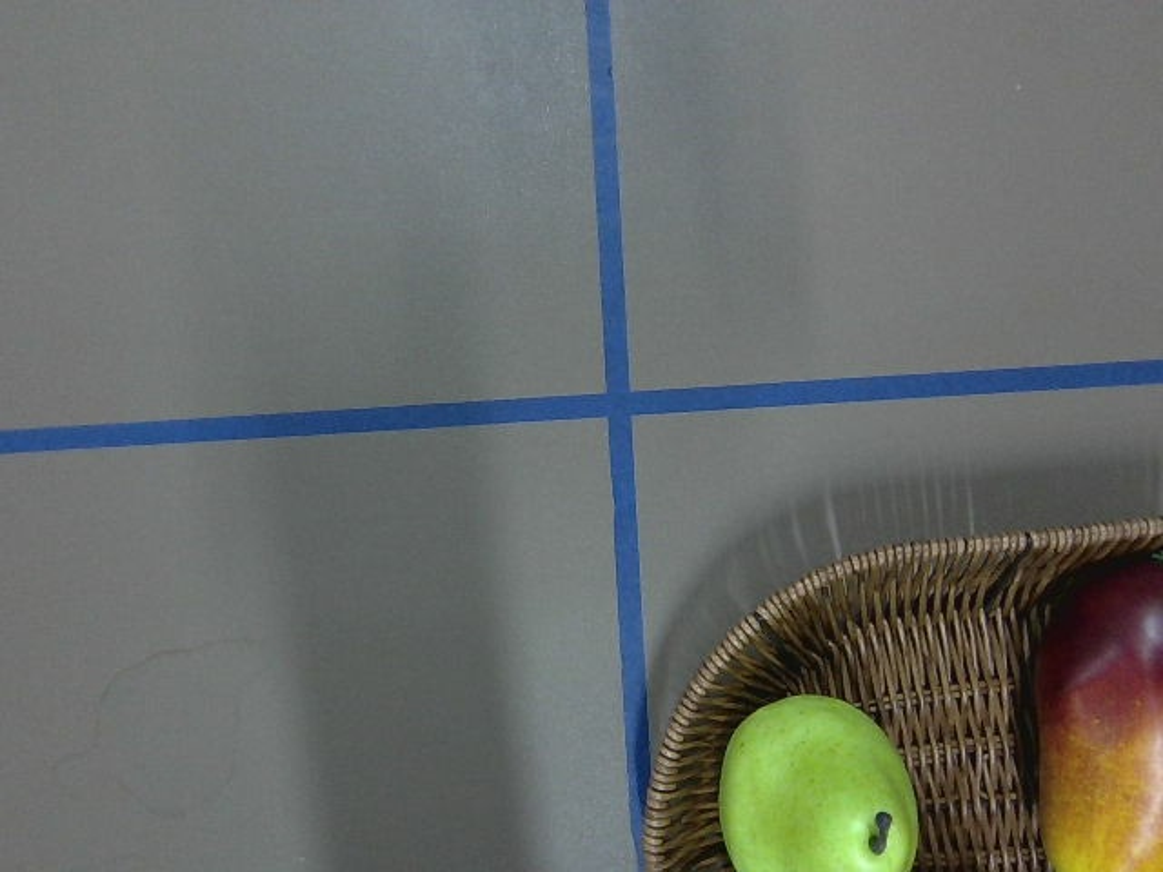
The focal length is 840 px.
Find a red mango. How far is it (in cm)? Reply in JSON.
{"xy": [1103, 718], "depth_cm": 28.9}
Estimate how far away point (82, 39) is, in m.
0.356
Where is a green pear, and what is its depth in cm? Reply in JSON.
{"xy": [816, 787], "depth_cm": 27.3}
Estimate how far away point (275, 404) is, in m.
0.354
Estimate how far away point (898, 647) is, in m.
0.340
